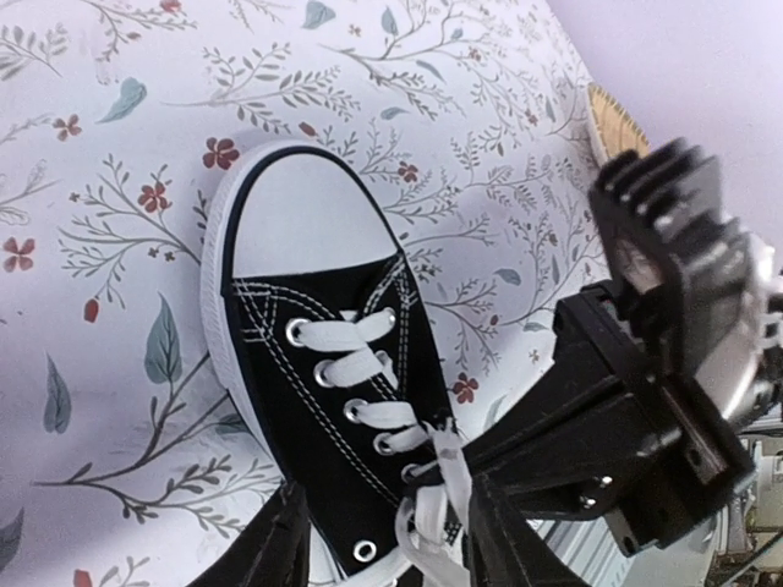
The lateral move that lines the hand up with the shoe at 316,324 is 23mm to the left.
In the eye-in-hand camera, the up/down gap between the gripper's aim and the shoe at 316,324 is 21mm up.
